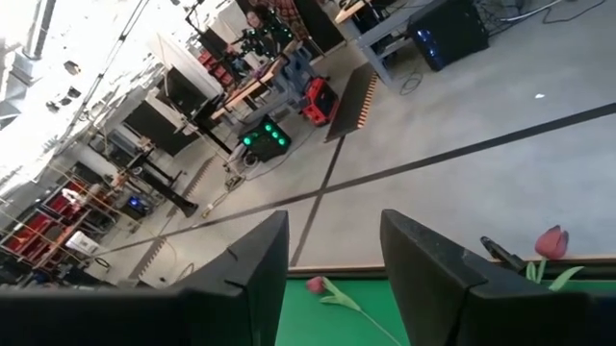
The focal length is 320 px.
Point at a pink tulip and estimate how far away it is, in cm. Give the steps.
Location: (551, 245)
Endpoints: (544, 256), (563, 230)
Size in the image = sqrt((563 - 544)^2 + (256 - 230)^2) = 32 px
True size ≈ 4.2 cm
Distance = focal length * true size / size in the image = 320 * 4.2 / 32 = 42.0 cm
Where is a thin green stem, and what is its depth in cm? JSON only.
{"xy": [364, 313], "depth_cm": 59.0}
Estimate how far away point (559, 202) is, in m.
1.30
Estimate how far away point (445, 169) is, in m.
1.86
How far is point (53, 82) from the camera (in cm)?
433.5
